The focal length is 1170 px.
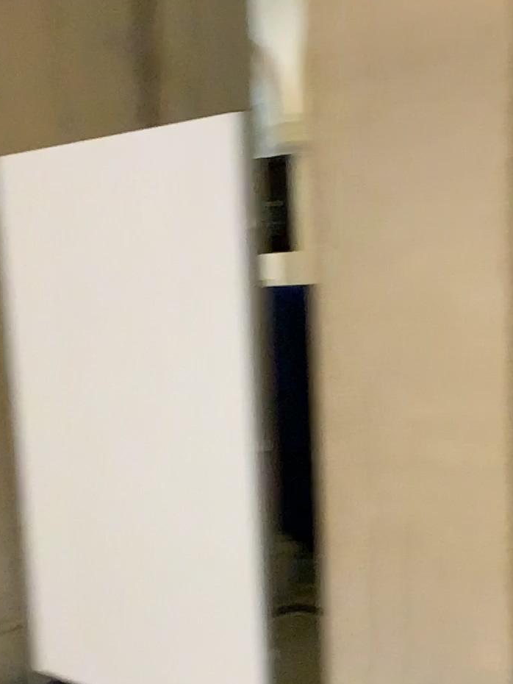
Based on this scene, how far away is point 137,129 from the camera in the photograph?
472 cm

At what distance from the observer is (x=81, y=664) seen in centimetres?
394

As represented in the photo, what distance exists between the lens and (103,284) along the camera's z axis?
3.64m

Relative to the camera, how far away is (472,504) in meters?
2.44

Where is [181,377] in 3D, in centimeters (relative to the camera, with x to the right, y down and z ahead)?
(-22, 10, 339)

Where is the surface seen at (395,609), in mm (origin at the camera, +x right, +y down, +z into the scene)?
(315, 604, 2602)

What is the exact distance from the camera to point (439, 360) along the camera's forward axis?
2480 millimetres

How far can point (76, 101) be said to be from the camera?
471 cm

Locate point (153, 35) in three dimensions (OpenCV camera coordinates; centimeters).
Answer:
(-42, -124, 496)

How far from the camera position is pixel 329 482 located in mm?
2729

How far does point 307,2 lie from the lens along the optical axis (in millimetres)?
2657

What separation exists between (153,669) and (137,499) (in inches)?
21.5

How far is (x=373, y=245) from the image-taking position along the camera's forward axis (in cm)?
258
